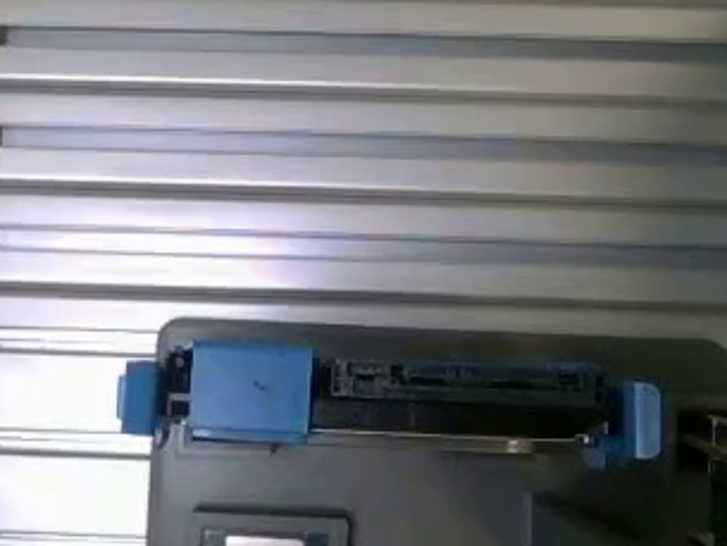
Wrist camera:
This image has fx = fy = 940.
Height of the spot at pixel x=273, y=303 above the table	0 millimeters
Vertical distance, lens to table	361 millimeters
